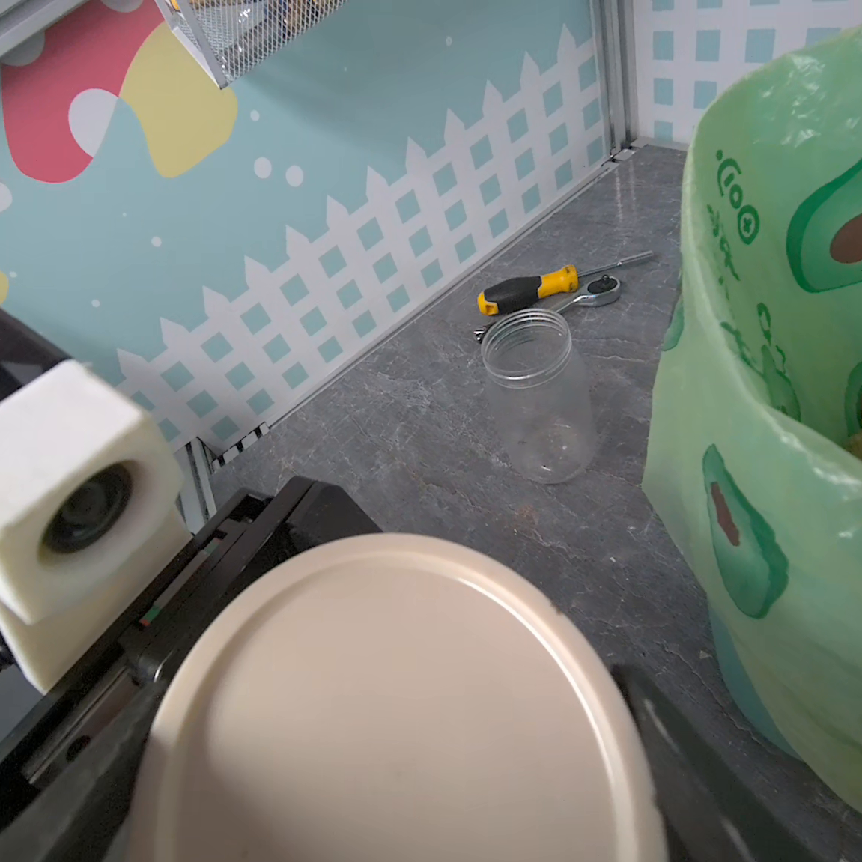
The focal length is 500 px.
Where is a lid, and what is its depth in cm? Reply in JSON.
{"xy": [395, 741], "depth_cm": 8.8}
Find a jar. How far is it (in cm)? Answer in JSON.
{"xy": [539, 398], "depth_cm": 35.4}
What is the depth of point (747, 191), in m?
0.21
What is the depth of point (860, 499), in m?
0.10
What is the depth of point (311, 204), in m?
0.61
